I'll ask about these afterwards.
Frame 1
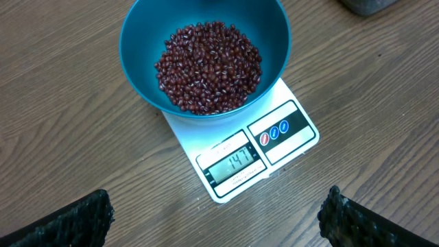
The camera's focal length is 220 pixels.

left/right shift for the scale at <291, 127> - Right: 8.8 centimetres.
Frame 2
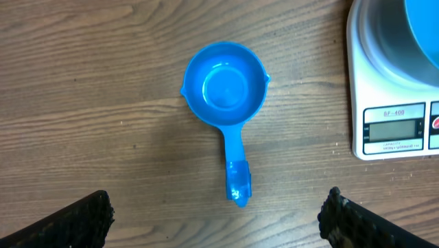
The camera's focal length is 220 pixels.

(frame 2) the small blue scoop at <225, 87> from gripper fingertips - 19.4 centimetres.
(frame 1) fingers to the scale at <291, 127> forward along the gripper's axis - 17.3 centimetres.
